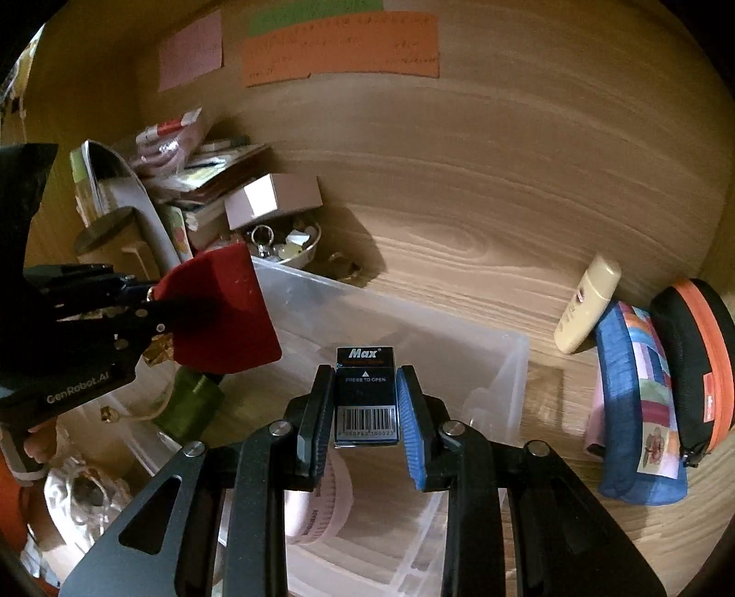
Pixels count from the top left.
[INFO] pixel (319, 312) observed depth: 21.4 centimetres
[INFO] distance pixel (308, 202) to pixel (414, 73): 16.0 centimetres
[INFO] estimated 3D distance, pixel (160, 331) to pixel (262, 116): 25.1 centimetres
